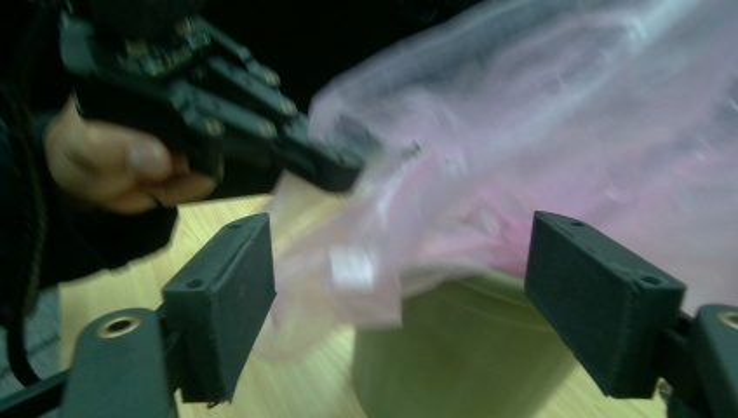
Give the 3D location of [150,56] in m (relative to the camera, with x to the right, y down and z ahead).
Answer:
(-0.095, -0.067, 0.164)

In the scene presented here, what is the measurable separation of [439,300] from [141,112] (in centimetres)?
17.6

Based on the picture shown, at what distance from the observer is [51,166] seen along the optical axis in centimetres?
19.9

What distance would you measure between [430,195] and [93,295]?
389 mm

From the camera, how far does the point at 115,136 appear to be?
0.538 feet

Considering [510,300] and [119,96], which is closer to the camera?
[119,96]

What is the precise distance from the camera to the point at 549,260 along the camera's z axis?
9.1 centimetres

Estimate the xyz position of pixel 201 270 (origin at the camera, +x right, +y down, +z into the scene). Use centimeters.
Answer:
(-3.2, 1.1, 7.2)

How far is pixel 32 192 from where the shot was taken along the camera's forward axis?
0.202 meters

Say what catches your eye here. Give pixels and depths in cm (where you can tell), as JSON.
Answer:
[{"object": "blurred bag", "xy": [523, 148]}, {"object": "bucket", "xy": [451, 357], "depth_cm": 23.1}]

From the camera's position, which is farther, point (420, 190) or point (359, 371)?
point (359, 371)

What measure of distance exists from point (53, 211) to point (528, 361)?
286 millimetres

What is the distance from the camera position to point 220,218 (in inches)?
21.03

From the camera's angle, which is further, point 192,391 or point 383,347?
point 383,347

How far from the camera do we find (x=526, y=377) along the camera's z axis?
0.225m

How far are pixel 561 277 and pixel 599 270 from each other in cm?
1.3

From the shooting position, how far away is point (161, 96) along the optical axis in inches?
6.16

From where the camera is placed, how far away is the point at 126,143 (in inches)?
6.47
